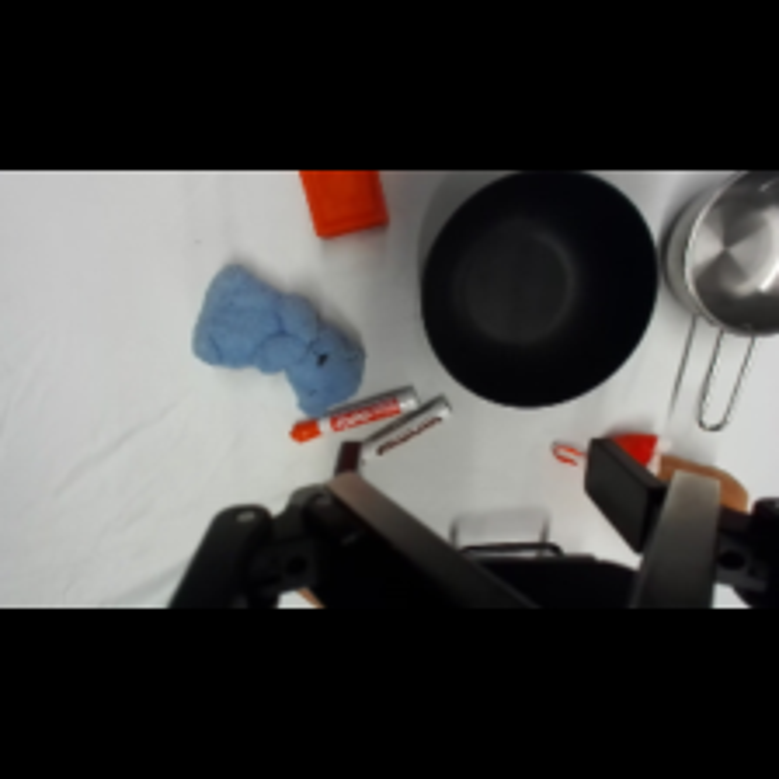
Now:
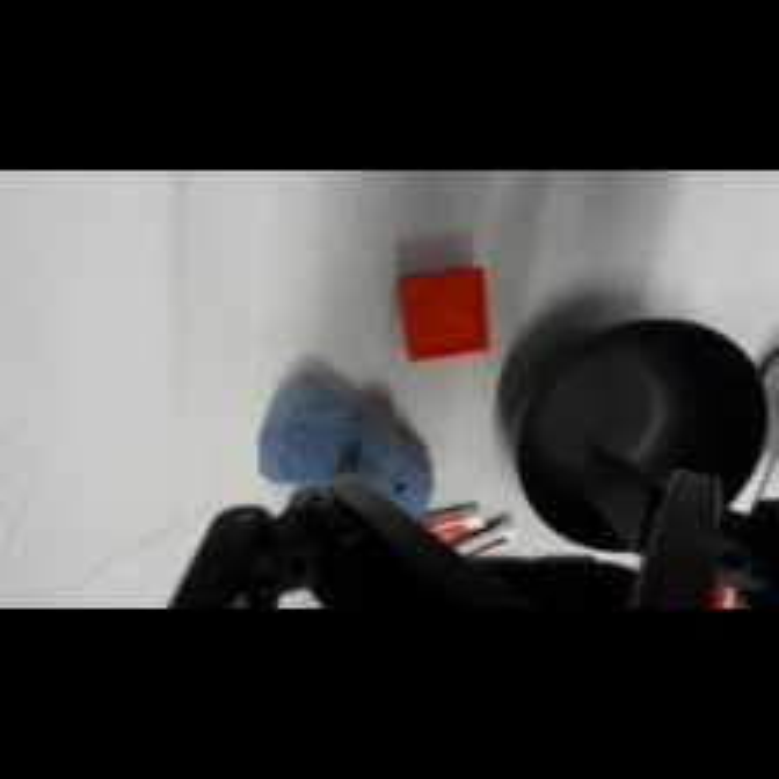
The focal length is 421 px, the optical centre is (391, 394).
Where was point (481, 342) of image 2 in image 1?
[381, 213]
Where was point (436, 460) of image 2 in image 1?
[363, 343]
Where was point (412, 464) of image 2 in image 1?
[333, 339]
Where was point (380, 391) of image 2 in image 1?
[307, 282]
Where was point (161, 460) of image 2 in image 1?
[117, 366]
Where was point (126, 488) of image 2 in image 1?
[90, 395]
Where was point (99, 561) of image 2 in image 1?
[75, 466]
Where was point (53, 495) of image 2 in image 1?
[27, 406]
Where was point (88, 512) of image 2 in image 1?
[59, 420]
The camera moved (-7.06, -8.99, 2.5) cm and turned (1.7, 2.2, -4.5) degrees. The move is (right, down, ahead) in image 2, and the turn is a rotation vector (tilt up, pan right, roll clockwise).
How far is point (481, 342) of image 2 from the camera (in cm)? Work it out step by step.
Same point in image 1: (381, 213)
Lens distortion: small
Without the rotation = (381, 213) rotated by (-1.7, -2.2, 4.5) degrees = (379, 227)
Shift in y = 227 - 342 = -115 px
Pixels from centre = 227 - 394 = -167 px
Depth = (focal length * move down - pixels from centre * move ahead) / shift = (421 * (-8.99) - (-167) * 2.5) / (-115) = (-3784.79 - (-417.5)) / (-115) = -3367.29 / (-115) = 29.3 cm
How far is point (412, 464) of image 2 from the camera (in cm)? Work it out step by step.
Same point in image 1: (333, 339)
Lens distortion: small
Without the rotation = (333, 339) rotated by (-1.7, -2.2, 4.5) degrees = (321, 346)
Shift in y = 346 - 464 = -118 px
Pixels from centre = 346 - 394 = -48 px
Depth = (focal length * move down - pixels from centre * move ahead) / shift = (421 * (-8.99) - (-48) * 2.5) / (-118) = (-3784.79 - (-120)) / (-118) = -3664.79 / (-118) = 31.1 cm
